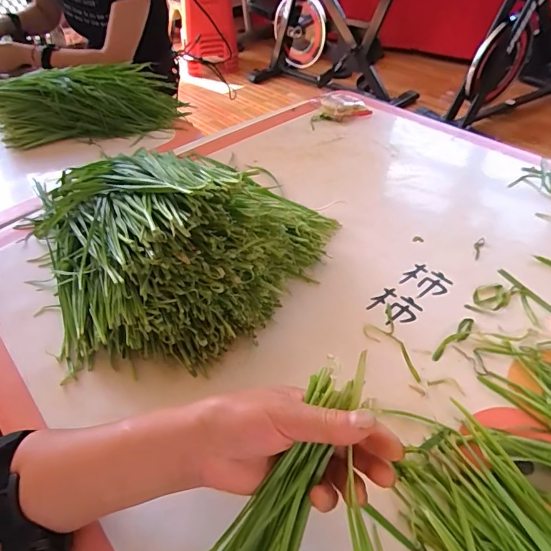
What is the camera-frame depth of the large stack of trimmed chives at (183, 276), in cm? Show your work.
Edge pixels: (32, 227), (338, 227)
Physical size across the line of sight: about 33.9 cm
Size in the image = 338 - 32 = 306 px
Focal length: about 430 px
Distance = focal length * physical size / size in the image = 430 * 33.9 / 306 = 47.6 cm
